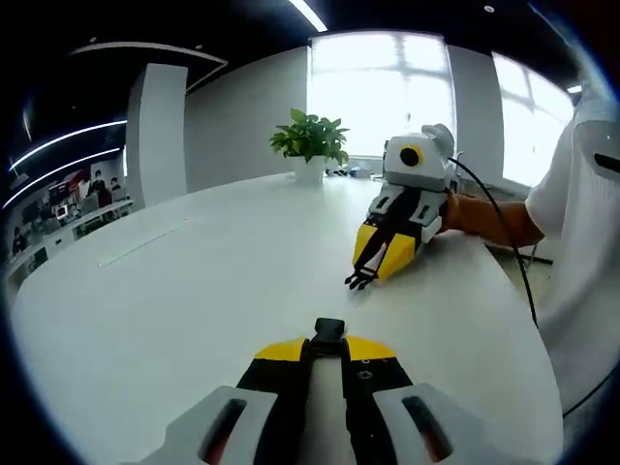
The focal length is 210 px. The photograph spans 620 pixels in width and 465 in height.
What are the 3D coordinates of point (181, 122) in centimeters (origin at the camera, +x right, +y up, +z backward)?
(-156.9, 138.1, -165.6)

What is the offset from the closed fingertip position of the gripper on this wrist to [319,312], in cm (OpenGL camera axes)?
(0.3, -0.4, -3.2)

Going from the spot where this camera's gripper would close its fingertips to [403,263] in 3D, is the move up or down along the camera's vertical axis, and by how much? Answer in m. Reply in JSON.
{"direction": "up", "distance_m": 0.031}

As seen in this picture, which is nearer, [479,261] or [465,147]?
[479,261]

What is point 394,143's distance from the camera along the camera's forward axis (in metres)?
0.205

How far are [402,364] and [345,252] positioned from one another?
164 mm

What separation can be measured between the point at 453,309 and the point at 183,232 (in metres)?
0.429

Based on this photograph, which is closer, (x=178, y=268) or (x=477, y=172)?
(x=178, y=268)

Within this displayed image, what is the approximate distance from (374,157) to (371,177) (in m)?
1.044

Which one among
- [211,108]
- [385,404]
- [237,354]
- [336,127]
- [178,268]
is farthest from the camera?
[211,108]

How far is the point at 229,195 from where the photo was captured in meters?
0.686

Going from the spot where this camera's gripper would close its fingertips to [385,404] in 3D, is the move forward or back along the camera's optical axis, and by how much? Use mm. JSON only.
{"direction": "back", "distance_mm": 78}

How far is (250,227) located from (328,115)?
2275 millimetres

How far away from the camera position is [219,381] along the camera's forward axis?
9.3 cm

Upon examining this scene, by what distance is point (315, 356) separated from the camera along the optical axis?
0.385ft

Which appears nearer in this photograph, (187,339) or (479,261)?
(187,339)

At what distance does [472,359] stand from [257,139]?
2747mm

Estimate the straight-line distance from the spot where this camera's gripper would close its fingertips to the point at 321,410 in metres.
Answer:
0.057

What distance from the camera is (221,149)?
8.101ft

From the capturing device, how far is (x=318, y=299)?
171 mm

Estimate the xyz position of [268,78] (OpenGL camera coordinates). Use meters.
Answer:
(-0.629, 2.073, -1.923)

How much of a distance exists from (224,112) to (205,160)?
0.783 m

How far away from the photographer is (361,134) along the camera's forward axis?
2030mm

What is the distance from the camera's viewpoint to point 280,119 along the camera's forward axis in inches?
83.20

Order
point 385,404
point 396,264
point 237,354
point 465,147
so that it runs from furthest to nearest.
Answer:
1. point 465,147
2. point 396,264
3. point 237,354
4. point 385,404

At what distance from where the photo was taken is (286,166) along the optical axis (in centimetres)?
232.6

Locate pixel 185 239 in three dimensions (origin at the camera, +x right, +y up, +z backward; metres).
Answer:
(-0.230, 0.006, -0.301)
